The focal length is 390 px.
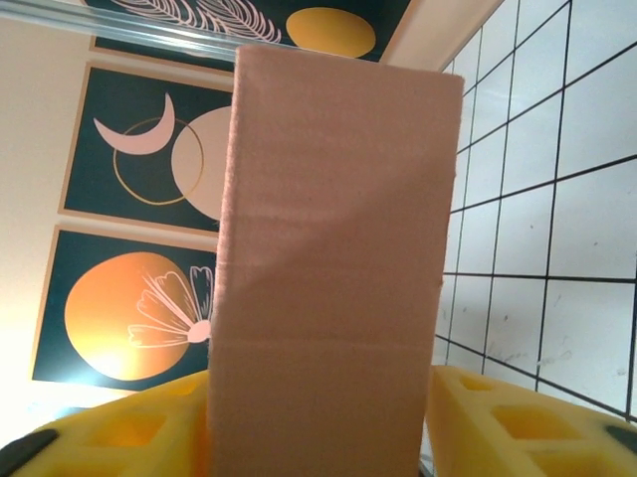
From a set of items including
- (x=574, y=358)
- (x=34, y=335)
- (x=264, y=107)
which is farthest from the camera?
(x=34, y=335)

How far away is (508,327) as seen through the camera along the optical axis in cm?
44.5

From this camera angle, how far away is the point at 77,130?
811 mm

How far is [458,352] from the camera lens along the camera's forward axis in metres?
0.55

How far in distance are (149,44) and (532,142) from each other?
0.78m

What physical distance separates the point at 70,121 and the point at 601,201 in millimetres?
924

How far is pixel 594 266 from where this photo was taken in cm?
33.6

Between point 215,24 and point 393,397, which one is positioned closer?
point 393,397

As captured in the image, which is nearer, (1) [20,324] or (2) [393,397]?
(2) [393,397]

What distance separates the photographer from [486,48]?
0.60m

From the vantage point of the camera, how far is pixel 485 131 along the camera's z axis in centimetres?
56.4

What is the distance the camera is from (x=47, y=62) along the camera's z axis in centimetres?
81.5

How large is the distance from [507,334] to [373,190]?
1.441 feet

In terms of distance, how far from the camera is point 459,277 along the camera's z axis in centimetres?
58.0

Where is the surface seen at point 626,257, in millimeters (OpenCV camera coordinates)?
(243, 12, 307)

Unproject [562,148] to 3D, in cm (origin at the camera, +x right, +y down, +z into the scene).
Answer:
(25.0, -9.6, 39.8)

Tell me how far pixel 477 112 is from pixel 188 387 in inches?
24.67
